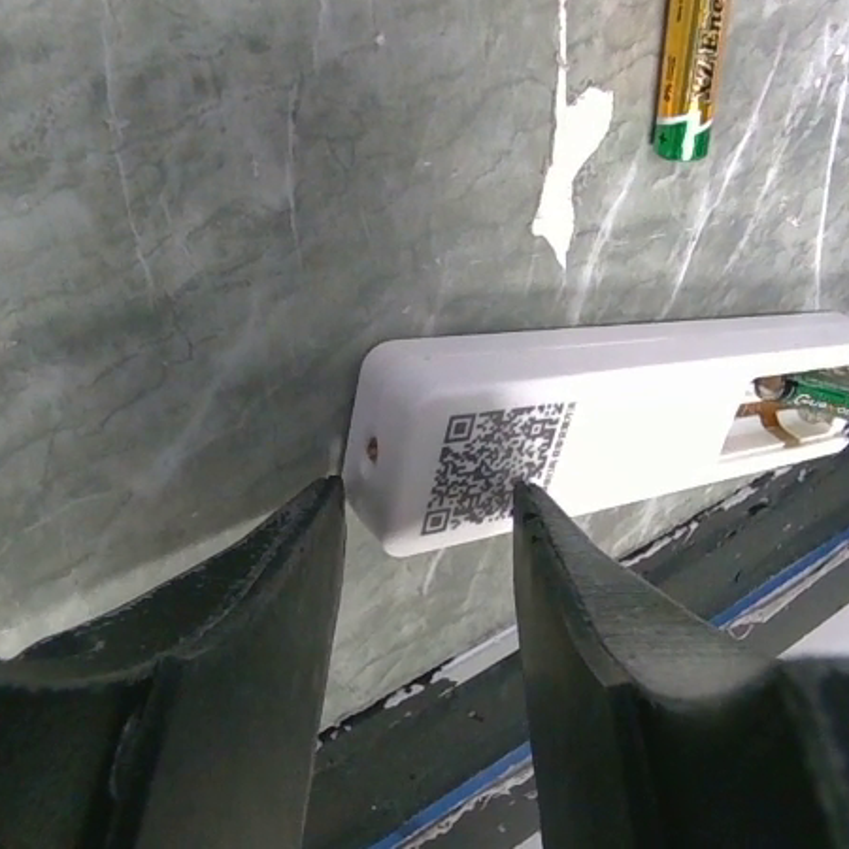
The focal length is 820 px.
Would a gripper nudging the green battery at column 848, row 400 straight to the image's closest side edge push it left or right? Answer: right
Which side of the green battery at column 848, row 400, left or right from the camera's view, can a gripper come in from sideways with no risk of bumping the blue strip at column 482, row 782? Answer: right
